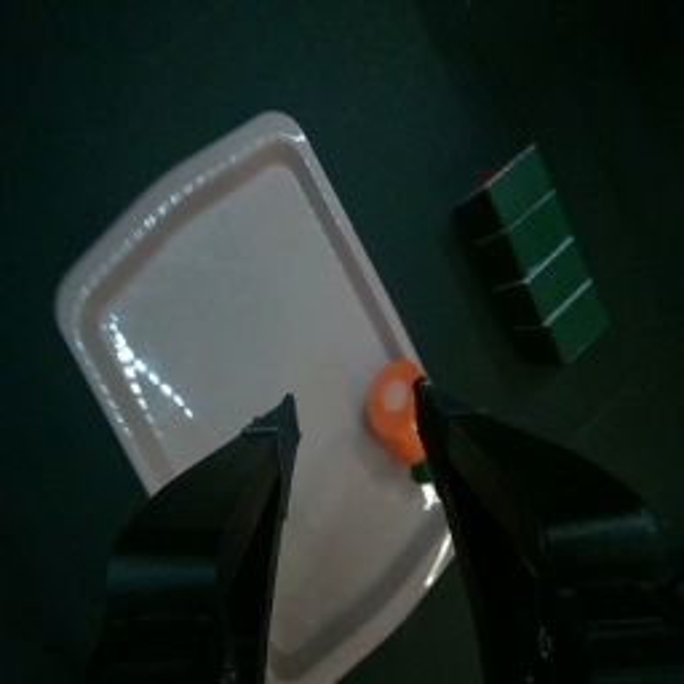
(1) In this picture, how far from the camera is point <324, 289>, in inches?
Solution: 10.0 in
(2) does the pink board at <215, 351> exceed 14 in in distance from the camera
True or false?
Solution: False
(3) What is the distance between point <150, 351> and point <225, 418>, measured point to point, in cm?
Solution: 5.1 cm
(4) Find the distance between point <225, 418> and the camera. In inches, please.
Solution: 9.6 in
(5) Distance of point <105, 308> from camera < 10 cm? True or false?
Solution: False
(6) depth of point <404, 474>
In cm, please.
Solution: 26.5 cm
